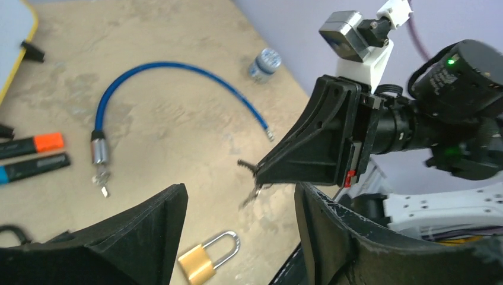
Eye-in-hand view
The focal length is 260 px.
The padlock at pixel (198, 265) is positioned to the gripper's left.
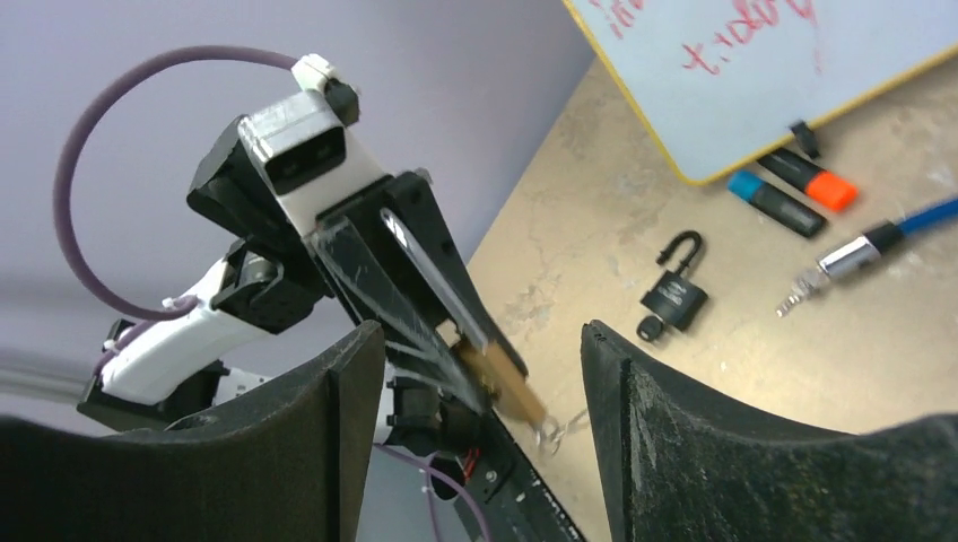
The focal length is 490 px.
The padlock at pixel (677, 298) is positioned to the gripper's right.
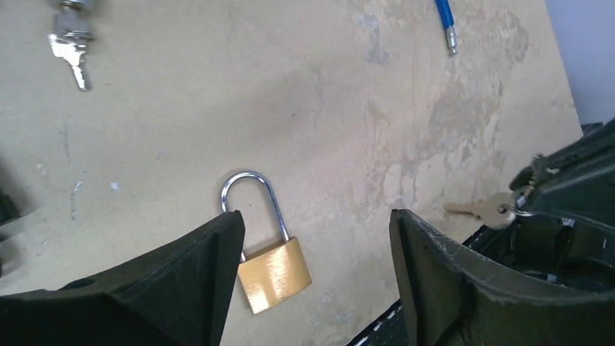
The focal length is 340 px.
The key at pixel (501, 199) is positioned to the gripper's right.
